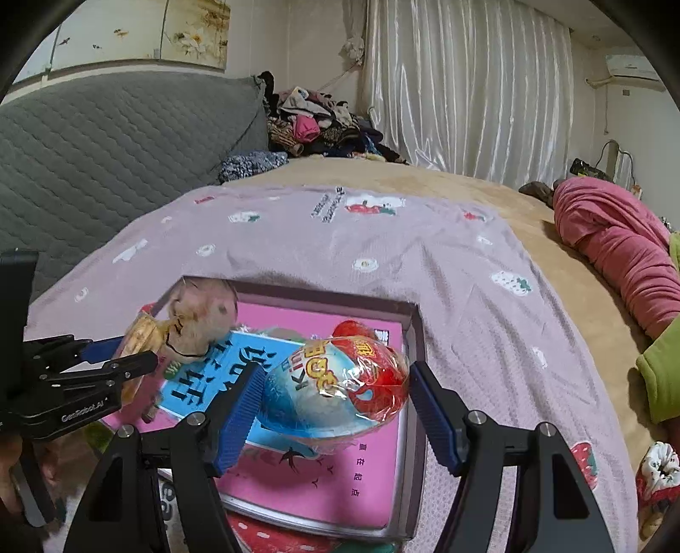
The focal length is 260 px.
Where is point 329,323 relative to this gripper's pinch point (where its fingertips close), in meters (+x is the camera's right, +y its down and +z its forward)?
(-0.010, -0.008, 0.156)

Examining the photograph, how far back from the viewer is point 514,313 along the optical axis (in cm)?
29.0

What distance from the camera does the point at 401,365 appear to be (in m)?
0.113

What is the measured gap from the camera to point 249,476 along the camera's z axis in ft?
0.504

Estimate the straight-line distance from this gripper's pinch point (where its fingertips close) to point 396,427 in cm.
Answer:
10.2

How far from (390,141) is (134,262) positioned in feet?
7.154

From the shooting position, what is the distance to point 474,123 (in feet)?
5.614

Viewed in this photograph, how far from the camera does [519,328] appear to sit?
10.54 inches

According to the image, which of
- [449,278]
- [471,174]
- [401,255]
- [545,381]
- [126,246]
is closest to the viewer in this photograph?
[545,381]

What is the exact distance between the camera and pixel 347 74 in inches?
68.36

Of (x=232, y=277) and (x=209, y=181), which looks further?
(x=209, y=181)

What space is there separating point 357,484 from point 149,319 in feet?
0.712

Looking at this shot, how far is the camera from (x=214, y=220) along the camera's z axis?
0.510m

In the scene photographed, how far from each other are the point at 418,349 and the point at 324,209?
421 mm

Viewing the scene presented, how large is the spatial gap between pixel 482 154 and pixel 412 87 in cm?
87.0

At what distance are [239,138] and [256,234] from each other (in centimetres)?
100.5

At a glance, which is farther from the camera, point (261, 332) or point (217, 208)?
point (217, 208)

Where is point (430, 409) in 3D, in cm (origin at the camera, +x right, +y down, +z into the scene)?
(3.2, 3.9, 8.2)

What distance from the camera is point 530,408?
0.608 ft

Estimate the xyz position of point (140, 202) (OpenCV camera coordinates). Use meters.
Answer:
(-0.634, -0.304, 0.621)

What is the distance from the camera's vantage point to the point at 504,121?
5.301ft

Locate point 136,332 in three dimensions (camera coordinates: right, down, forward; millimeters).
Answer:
(-174, 31, 175)

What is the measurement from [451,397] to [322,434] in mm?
49

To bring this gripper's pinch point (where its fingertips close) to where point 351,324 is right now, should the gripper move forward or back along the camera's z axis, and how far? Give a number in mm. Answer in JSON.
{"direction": "forward", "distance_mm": 86}

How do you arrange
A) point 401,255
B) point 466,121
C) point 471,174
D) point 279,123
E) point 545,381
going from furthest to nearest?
point 471,174 > point 466,121 > point 279,123 > point 401,255 > point 545,381

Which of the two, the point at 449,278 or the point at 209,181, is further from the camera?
the point at 209,181

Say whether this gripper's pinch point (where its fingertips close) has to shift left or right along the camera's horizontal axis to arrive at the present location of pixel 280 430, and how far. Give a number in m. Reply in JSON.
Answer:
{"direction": "left", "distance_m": 0.024}
